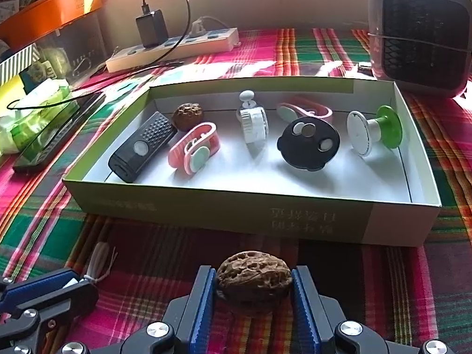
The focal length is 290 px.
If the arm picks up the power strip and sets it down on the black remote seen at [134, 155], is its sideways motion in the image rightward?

no

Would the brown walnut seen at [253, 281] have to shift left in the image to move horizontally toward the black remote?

yes

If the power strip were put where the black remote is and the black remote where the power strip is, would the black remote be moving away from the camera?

yes

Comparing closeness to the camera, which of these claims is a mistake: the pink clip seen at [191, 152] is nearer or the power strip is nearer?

the power strip is nearer

